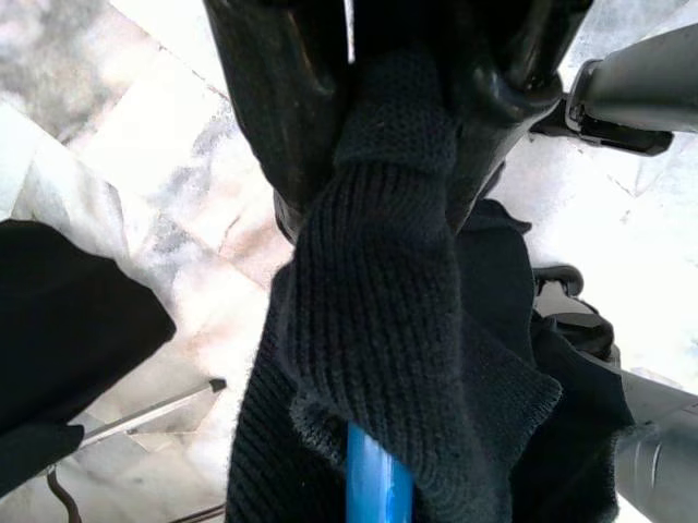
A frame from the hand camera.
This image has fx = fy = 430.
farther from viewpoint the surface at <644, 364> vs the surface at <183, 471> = the surface at <183, 471>
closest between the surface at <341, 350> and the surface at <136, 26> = the surface at <341, 350>
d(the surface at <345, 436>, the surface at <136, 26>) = 96.5 cm
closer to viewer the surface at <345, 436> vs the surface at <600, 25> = the surface at <345, 436>
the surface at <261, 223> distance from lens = 85.8 cm
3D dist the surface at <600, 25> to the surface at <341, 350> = 81.5 cm
